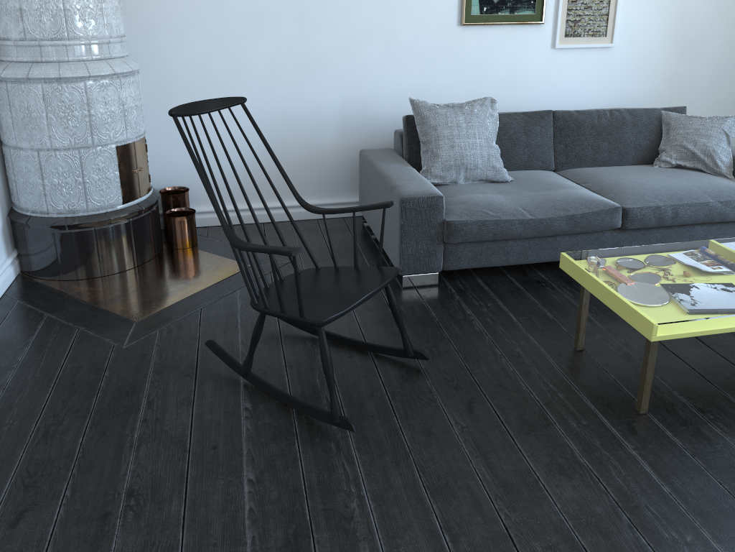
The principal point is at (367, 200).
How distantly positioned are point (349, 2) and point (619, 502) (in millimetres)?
2965

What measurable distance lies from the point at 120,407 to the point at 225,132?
1994mm

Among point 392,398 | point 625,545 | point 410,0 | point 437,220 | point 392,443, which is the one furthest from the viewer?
point 410,0

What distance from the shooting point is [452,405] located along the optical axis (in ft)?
7.37

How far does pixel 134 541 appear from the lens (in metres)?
1.69

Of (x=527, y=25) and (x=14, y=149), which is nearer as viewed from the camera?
(x=14, y=149)

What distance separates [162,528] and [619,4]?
392 centimetres

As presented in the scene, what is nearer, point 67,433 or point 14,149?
point 67,433

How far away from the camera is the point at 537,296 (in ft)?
10.1

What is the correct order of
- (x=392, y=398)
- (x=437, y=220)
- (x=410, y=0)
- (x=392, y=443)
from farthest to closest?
(x=410, y=0)
(x=437, y=220)
(x=392, y=398)
(x=392, y=443)

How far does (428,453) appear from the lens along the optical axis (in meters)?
2.01

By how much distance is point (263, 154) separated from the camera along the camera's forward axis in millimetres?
3959

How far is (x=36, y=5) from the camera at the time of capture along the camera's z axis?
2.90 metres

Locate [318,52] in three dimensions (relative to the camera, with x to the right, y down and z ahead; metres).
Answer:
(-0.30, -0.90, 3.84)

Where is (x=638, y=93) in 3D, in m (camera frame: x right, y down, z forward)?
(1.87, -0.74, 4.37)

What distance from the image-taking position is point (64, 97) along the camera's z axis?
9.82 feet

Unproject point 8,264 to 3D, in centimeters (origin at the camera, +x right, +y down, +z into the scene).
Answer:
(-180, 32, 317)

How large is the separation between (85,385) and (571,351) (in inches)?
75.1

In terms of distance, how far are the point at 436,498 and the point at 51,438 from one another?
1265mm

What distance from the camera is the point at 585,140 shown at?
3917 millimetres

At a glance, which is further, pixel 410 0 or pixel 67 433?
pixel 410 0

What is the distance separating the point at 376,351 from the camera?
257 centimetres

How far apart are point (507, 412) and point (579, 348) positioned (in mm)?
560
